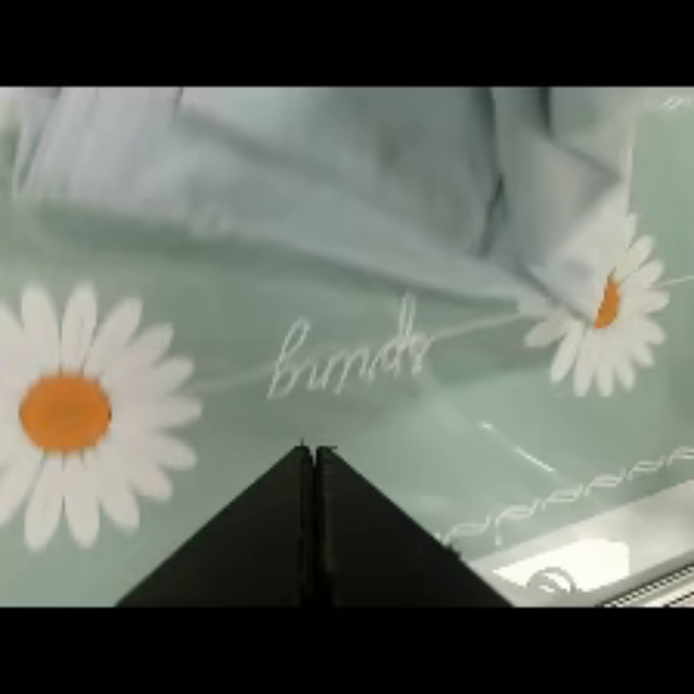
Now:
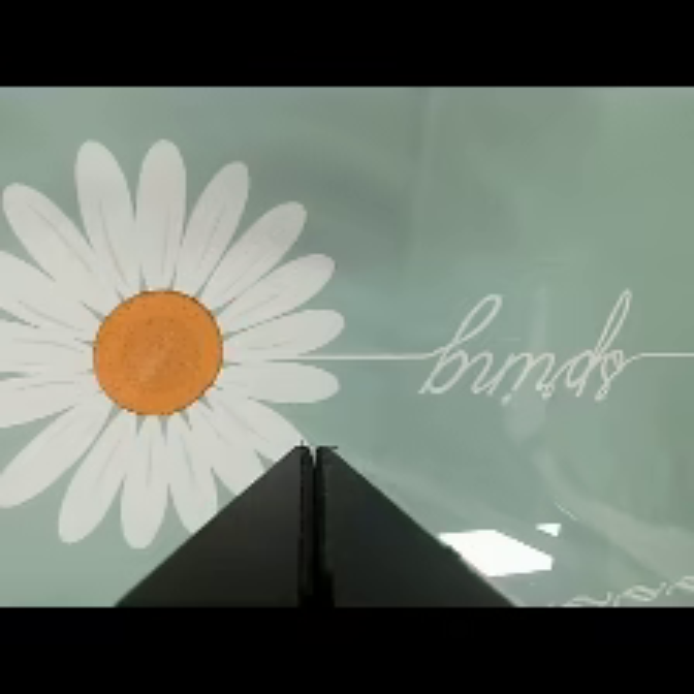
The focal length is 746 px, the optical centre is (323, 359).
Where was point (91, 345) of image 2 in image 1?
[20, 417]
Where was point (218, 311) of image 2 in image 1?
[99, 377]
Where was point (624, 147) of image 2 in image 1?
[370, 195]
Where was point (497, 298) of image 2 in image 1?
[304, 322]
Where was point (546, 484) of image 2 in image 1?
[394, 445]
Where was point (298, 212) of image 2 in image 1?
[138, 300]
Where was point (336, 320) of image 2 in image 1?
[186, 364]
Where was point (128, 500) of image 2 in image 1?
[72, 514]
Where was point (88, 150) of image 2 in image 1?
out of view
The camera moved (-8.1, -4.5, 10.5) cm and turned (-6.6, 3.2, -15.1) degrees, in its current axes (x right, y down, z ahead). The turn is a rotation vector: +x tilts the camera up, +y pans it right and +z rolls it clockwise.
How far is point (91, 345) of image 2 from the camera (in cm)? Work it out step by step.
In image 1: (20, 417)
Lens distortion: small
Corrected for the turn = (20, 417) rotated by (6.6, -3.2, 15.1) degrees = (-24, 243)
Shift in x = -24 - 91 = -115 px
Pixels from centre = -24 - 323 = -347 px
Depth = (focal length * move right - pixels from centre * move ahead) / shift = (746 * (-8.1) - (-347) * 10.5) / (-115) = (-6042.6 - (-3643.5)) / (-115) = -2399.1 / (-115) = 20.9 cm
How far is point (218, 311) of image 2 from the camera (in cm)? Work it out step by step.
In image 1: (99, 377)
Lens distortion: small
Corrected for the turn = (99, 377) rotated by (6.6, -3.2, 15.1) degrees = (66, 225)
Shift in x = 66 - 218 = -152 px
Pixels from centre = 66 - 323 = -257 px
Depth = (focal length * move right - pixels from centre * move ahead) / shift = (746 * (-8.1) - (-257) * 10.5) / (-152) = (-6042.6 - (-2698.5)) / (-152) = -3344.1 / (-152) = 22.0 cm
